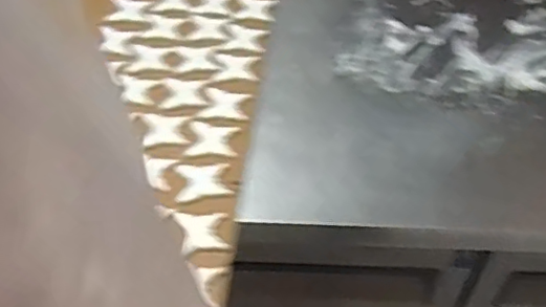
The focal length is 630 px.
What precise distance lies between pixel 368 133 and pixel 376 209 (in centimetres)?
11.2

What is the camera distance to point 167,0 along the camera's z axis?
3.428 ft

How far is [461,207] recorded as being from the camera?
0.822 meters

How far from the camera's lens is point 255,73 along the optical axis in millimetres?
935

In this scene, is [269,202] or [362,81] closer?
[269,202]

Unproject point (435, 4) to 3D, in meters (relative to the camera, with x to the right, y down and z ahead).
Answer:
(0.281, -0.254, 1.077)

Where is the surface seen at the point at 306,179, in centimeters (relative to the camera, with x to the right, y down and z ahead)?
(4.6, 3.6, 82.8)

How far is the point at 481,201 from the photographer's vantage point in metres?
0.822

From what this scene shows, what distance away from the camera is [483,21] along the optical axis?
3.434 feet

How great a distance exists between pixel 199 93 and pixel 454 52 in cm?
40.4

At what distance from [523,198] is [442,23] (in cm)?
36.4

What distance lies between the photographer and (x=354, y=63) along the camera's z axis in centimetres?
96.6

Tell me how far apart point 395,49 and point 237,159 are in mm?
336

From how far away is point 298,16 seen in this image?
3.420 ft

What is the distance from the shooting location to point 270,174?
0.820 metres

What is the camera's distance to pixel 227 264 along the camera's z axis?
72.4cm

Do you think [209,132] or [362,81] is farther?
[362,81]

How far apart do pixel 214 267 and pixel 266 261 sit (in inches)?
4.39

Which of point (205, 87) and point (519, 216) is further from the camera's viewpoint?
point (205, 87)

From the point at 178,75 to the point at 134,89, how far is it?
0.066 metres

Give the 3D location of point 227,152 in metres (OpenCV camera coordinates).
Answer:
(-0.057, 0.000, 0.830)
